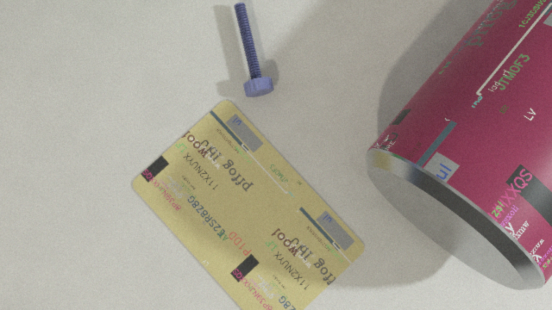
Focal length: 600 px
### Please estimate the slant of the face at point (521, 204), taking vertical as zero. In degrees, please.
79

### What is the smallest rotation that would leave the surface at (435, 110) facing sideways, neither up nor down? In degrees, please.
36

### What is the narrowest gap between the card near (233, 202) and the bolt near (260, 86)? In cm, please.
0.7

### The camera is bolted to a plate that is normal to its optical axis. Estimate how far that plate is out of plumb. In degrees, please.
83

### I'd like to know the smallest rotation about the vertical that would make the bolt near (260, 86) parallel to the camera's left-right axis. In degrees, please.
77

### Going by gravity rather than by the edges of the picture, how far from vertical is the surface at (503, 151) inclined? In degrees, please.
77

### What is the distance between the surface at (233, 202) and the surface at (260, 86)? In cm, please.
4.9

